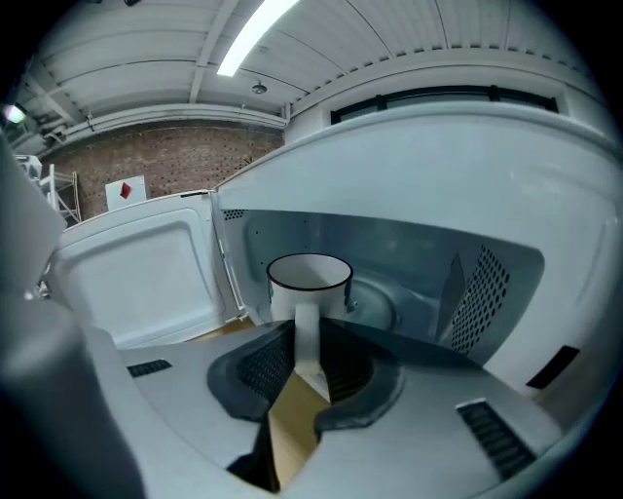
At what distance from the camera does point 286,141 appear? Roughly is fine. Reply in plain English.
Point 286,141 sits 284 cm from the camera.
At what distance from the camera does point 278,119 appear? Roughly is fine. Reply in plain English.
Point 278,119 sits 227 cm from the camera.
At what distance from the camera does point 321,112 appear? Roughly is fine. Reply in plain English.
Point 321,112 sits 208 cm from the camera.
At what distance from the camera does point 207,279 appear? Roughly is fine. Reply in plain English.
Point 207,279 sits 21 cm from the camera.
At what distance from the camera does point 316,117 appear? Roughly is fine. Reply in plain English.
Point 316,117 sits 218 cm from the camera.
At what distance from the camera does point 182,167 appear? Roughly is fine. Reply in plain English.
Point 182,167 sits 177 cm from the camera.
